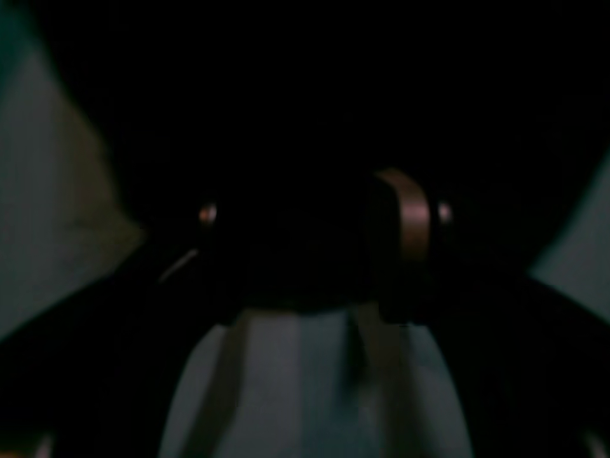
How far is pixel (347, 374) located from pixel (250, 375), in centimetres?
4.4cm
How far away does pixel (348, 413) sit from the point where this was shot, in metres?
0.127m
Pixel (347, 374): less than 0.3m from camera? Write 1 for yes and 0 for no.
1
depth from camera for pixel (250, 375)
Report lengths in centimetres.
14.7cm
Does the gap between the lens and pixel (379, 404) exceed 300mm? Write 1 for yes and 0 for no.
0
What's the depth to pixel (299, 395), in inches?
5.3in
